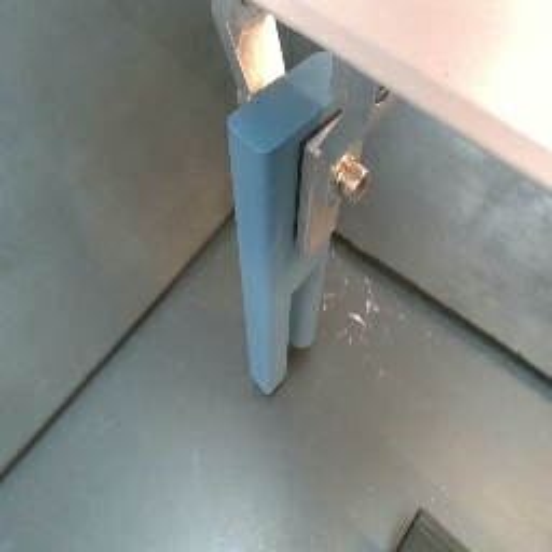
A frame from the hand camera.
- Range to point column 540, row 214 (inches)?
- 8.9 inches
- Range to point column 475, row 339 (inches)?
- 9.9 inches
- Range to point column 428, row 233 (inches)?
- 10.1 inches
- Range to point column 180, row 223 (inches)?
- 11.0 inches
- Range to point column 115, row 313 (inches)?
- 9.8 inches
